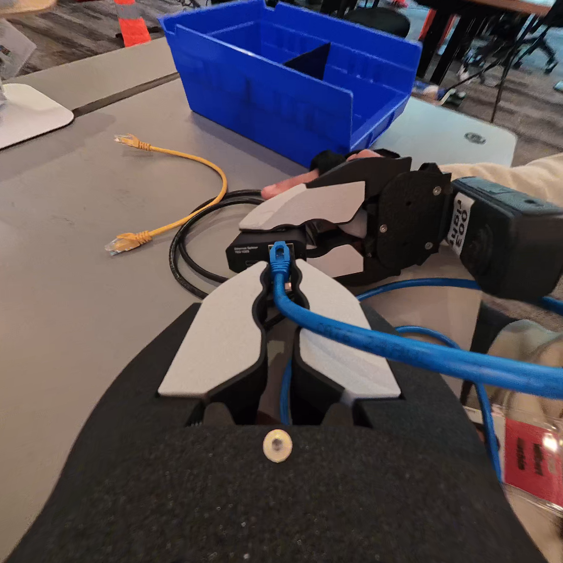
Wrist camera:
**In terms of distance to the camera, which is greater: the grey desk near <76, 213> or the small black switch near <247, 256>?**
It's the grey desk.

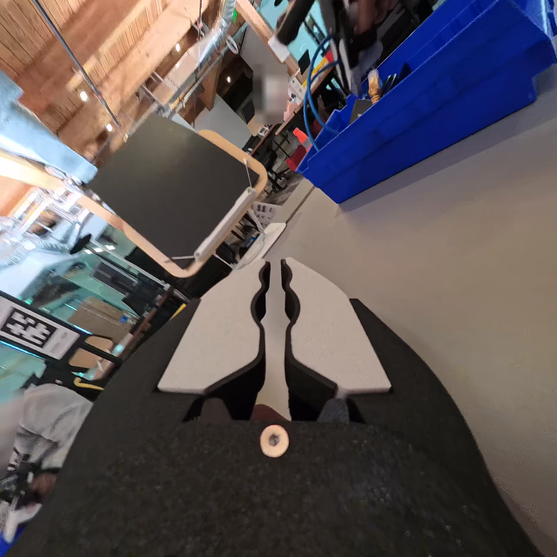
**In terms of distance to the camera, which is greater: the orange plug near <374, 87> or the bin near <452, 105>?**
It's the orange plug.

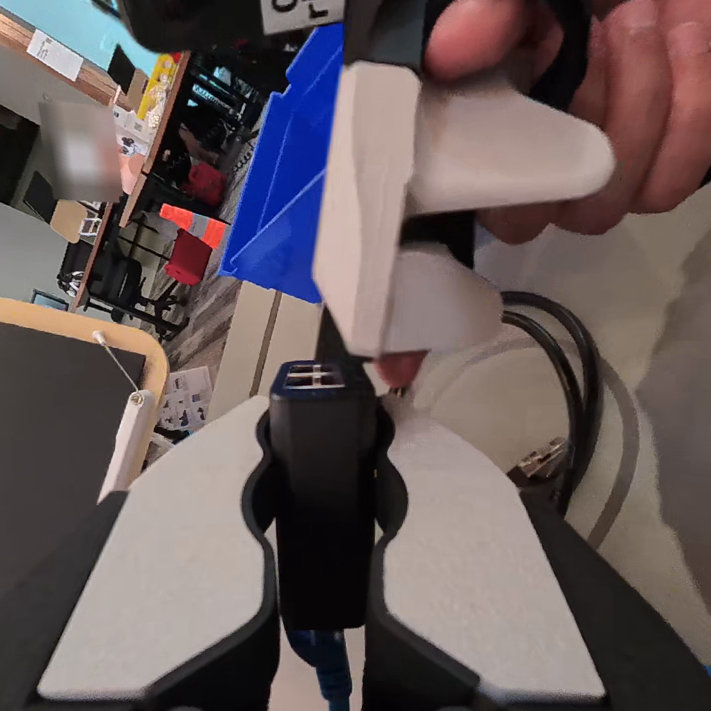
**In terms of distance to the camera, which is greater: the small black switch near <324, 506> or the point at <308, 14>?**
It's the point at <308, 14>.

